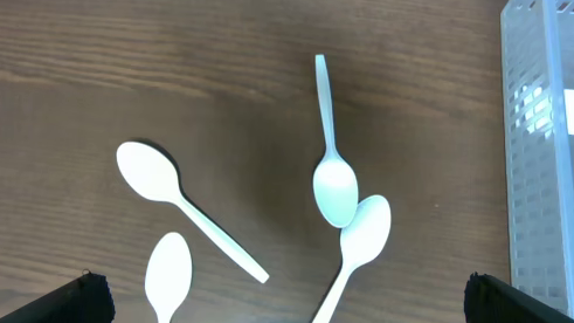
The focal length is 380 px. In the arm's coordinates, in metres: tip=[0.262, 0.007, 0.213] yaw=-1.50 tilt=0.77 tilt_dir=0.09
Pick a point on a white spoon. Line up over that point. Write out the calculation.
White spoon: pixel (333, 181)
Where the gripper would land: (284, 288)
Offset right in the image ≈ 0.040 m
Offset up in the image ≈ 0.085 m
Image right, in the arm's axes = (cos(yaw), sin(yaw)) = (cos(-1.50), sin(-1.50)) = (0.071, -0.997)
Image up, in the arm's axes = (-sin(yaw), cos(yaw)) = (0.997, 0.071)
Move = offset right * image right + offset up * image up = 0.040 * (0.071, -0.997) + 0.085 * (0.997, 0.071) = (0.088, -0.034) m
New position = tip + move = (0.262, 0.007) + (0.088, -0.034) = (0.350, -0.027) m
Length of the move = sqrt(0.088^2 + (-0.034)^2) = 0.094 m
Lined up already (within 0.02 m)? 0.094 >= 0.02, so no
